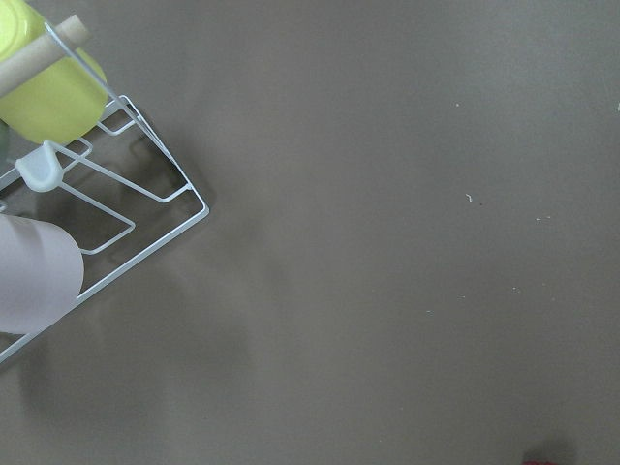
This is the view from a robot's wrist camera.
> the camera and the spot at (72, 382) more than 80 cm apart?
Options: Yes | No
No
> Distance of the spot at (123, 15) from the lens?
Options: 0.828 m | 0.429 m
0.429 m
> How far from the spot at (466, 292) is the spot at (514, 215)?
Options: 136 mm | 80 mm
80 mm
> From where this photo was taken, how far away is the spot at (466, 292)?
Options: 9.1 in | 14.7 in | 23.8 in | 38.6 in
14.7 in
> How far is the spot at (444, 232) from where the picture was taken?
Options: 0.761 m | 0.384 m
0.384 m
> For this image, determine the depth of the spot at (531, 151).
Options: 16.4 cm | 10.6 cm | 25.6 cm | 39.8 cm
39.8 cm
